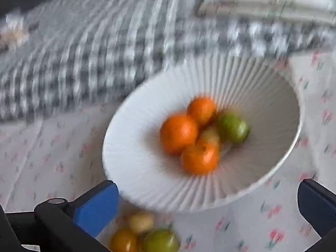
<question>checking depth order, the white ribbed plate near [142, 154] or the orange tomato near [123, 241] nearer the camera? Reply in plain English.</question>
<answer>The orange tomato, I think.</answer>
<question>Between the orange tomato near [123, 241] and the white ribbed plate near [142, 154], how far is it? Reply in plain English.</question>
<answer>I'd say 4.1 inches.</answer>
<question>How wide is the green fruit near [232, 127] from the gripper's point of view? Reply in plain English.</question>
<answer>Roughly 1.5 inches.</answer>
